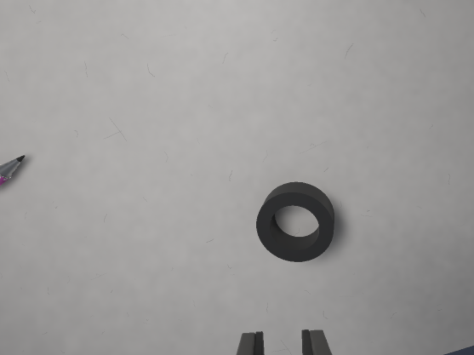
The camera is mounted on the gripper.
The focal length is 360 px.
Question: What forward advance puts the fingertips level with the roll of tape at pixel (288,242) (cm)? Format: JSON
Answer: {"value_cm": 12.5}

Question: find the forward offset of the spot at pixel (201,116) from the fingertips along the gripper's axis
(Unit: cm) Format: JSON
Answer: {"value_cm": 13.2}

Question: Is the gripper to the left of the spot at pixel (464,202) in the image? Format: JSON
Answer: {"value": true}

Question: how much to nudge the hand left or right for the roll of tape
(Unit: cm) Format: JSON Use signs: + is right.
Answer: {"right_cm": 0.8}

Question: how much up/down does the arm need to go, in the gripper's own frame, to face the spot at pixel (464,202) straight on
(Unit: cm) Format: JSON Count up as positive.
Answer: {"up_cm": 2.2}

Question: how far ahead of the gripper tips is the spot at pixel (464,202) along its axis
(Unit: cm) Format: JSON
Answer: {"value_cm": 11.0}

